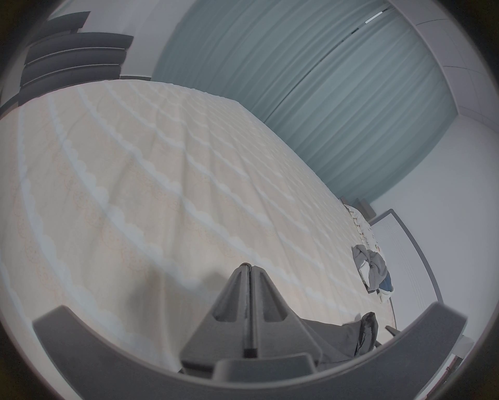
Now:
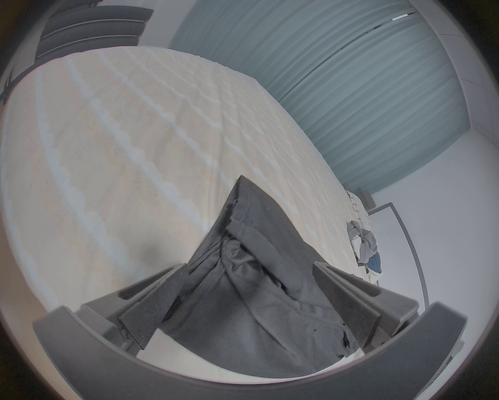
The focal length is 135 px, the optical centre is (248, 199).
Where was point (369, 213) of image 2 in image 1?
[371, 224]
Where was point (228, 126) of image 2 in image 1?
[194, 178]
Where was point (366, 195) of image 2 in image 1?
[364, 205]
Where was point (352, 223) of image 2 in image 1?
[357, 247]
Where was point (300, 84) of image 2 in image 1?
[286, 100]
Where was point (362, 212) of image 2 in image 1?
[364, 226]
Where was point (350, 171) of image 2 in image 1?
[346, 183]
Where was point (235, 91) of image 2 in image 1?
[211, 120]
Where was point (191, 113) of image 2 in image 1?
[136, 172]
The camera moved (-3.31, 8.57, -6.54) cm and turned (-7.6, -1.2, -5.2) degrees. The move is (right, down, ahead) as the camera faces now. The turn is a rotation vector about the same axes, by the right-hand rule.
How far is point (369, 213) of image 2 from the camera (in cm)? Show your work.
In image 1: (371, 224)
Lens distortion: too large to triangulate
Depth ≈ 131.8 cm
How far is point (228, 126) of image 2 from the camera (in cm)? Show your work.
In image 1: (194, 178)
Lens distortion: too large to triangulate
Depth ≈ 25.5 cm
